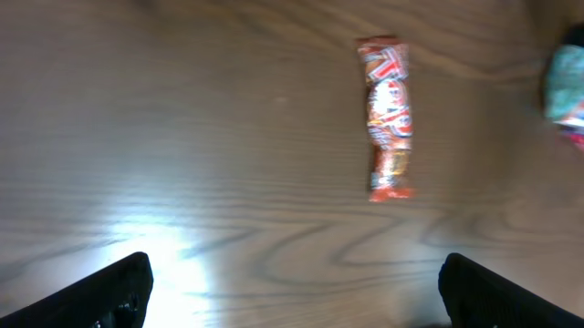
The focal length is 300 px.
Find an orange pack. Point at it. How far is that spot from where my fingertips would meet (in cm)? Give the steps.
Where the fingertips would meet: at (291, 269), depth: about 9.5 cm
Orange pack: at (381, 50), depth: about 29.4 cm
Ahead = object depth - fingertip depth = 29.4 - 9.5 = 19.9 cm
Right of the fingertips: about 8.8 cm
Down from the fingertips: about -14.8 cm
Straight-line distance = sqrt(ahead^2 + right^2 + down^2) = sqrt(19.9^2 + 8.8^2 + (-14.8)^2) = 26.3 cm
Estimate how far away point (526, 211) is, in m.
0.508
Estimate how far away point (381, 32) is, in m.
0.300
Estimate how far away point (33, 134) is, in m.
0.203
